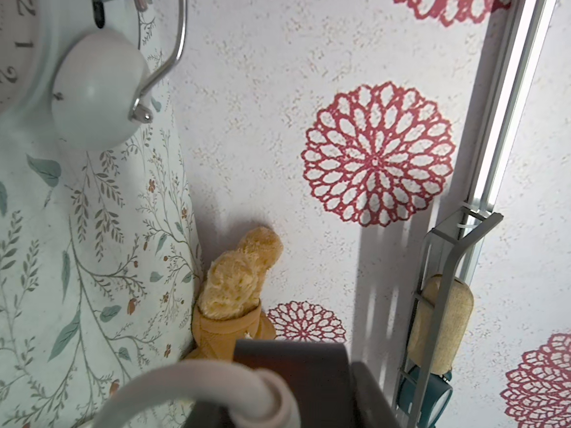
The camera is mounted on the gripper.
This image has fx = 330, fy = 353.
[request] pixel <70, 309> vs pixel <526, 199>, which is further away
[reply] pixel <526, 199>
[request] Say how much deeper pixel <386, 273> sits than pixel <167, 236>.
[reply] 14 cm
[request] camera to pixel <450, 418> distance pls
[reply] 73 cm
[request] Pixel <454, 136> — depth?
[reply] 42 cm
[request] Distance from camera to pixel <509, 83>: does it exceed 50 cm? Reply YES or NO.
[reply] NO
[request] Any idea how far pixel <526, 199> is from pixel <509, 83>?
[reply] 17 cm
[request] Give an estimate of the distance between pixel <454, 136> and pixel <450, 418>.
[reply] 62 cm
